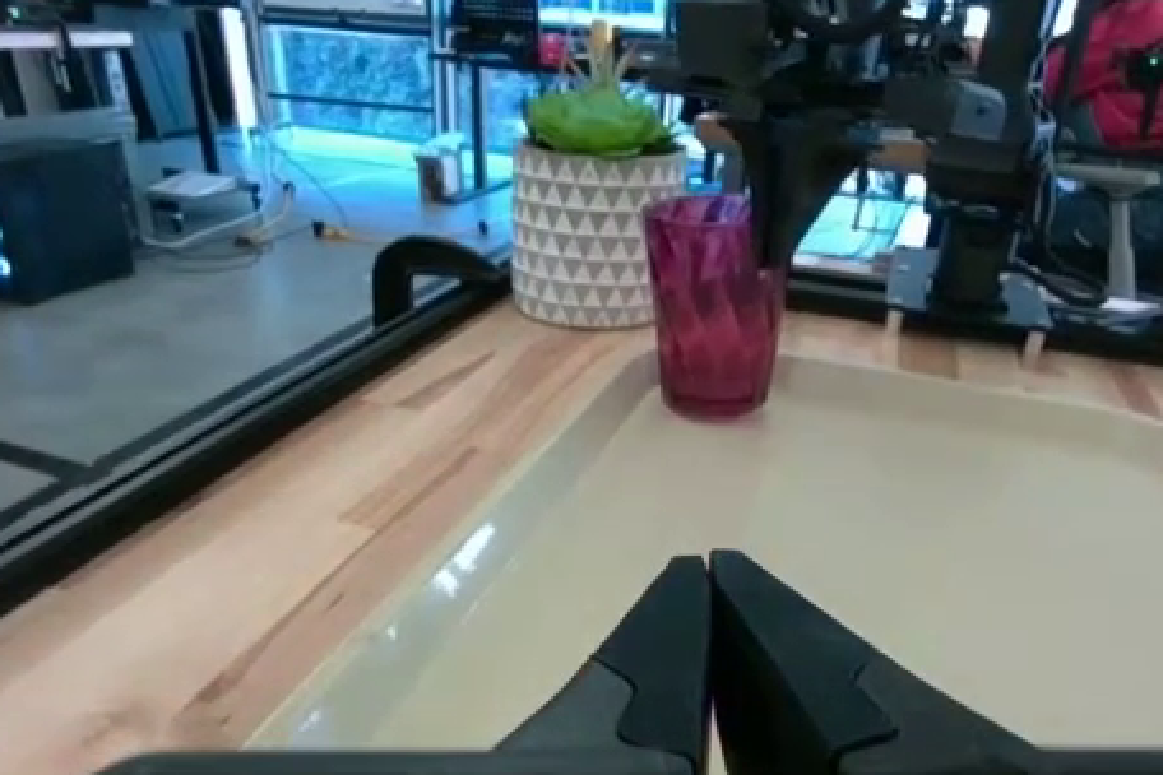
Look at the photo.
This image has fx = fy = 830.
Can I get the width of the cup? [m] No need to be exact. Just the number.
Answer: 0.07
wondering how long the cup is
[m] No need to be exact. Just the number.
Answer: 0.13
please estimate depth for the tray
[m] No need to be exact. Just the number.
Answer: 0.38
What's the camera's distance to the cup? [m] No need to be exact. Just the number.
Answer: 0.45
